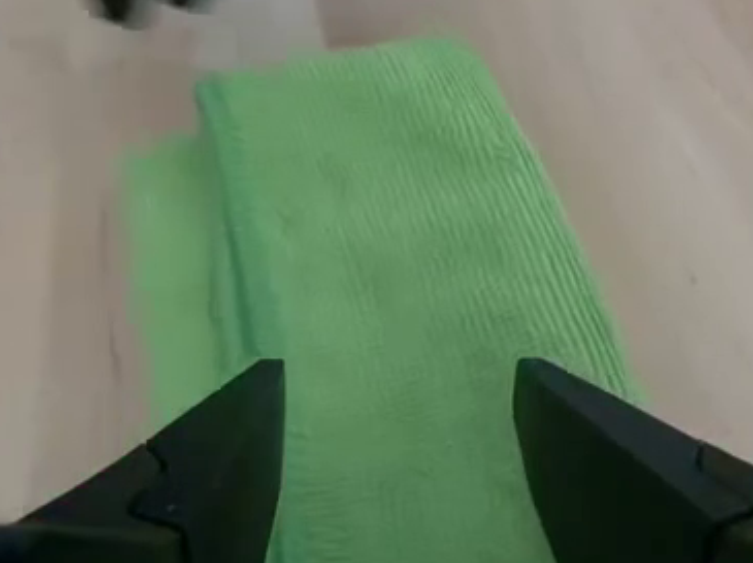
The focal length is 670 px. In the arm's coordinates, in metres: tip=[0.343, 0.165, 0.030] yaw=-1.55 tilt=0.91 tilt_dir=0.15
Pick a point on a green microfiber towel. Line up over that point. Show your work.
Green microfiber towel: at (355, 248)
Spot straight below the gripper: (430, 454)
Offset right in the image ≈ -0.017 m
Offset up in the image ≈ 0.054 m
Image right, in the arm's axes = (cos(yaw), sin(yaw)) = (cos(-1.55), sin(-1.55)) = (0.021, -1.000)
Image up, in the arm's axes = (-sin(yaw), cos(yaw)) = (1.000, 0.021)
Move = offset right × image right + offset up × image up = -0.017 × (0.021, -1.000) + 0.054 × (1.000, 0.021) = (0.054, 0.018) m
Goal = tip + move = (0.343, 0.165) + (0.054, 0.018) = (0.397, 0.183) m
Length of the move = √(0.054² + 0.018²) = 0.057 m
Already lined up (within 0.02 m)? 0.057 ≥ 0.02, so no
